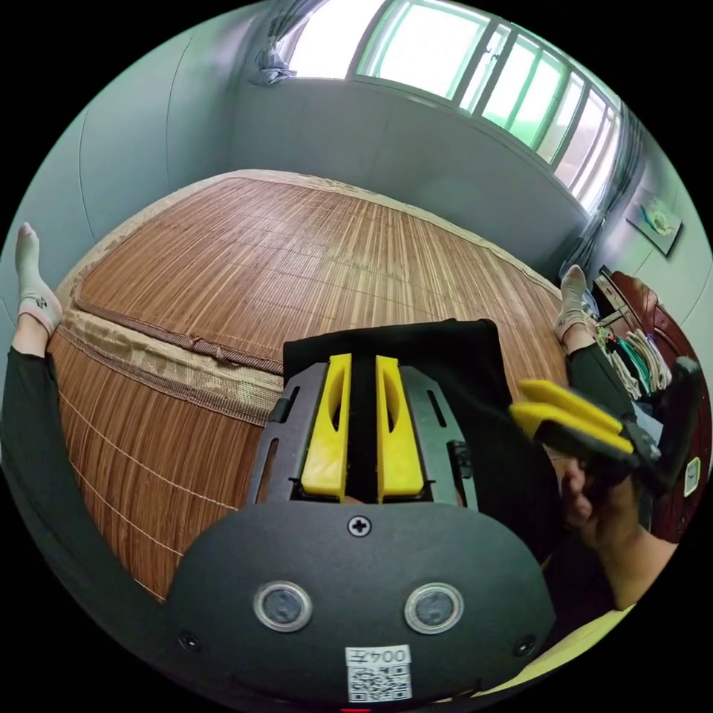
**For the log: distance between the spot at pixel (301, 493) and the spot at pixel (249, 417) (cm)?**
14.5 cm

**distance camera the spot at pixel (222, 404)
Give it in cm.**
17.8 cm

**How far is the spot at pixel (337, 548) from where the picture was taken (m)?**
0.041 m

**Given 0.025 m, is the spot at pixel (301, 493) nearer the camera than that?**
nope

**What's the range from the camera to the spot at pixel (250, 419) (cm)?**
17.9 cm

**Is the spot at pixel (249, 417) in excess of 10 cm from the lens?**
yep

